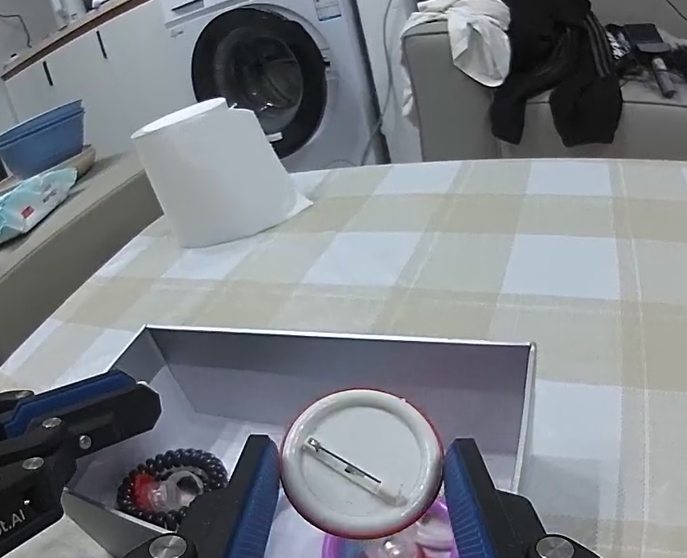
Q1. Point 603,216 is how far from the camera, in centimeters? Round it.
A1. ~35 cm

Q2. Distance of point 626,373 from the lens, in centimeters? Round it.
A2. ~22 cm

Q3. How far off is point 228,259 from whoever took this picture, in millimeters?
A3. ~428 mm

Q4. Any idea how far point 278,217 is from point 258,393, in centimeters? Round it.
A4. ~26 cm

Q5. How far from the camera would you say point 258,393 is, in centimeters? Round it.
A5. ~24 cm

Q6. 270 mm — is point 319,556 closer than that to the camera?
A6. yep

